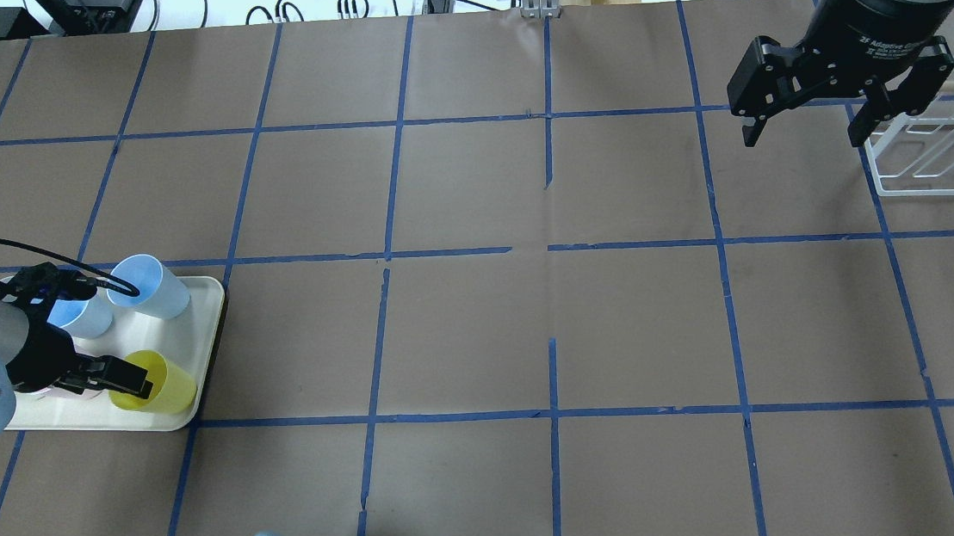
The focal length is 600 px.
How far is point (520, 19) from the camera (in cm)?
106.2
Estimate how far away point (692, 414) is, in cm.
77.5
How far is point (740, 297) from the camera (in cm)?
83.6
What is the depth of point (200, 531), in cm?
74.7
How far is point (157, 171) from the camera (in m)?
0.986
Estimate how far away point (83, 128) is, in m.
1.035
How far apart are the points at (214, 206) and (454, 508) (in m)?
0.598
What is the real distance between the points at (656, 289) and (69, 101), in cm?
105.7
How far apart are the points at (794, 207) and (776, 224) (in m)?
0.044
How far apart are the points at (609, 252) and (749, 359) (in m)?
0.239
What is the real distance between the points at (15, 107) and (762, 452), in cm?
133.3
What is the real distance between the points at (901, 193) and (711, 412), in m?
0.444
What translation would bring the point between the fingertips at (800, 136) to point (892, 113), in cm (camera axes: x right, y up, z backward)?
5.2, 0.8, 4.8
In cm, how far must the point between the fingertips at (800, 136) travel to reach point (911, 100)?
8.5
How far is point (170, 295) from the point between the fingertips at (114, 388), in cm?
13.6
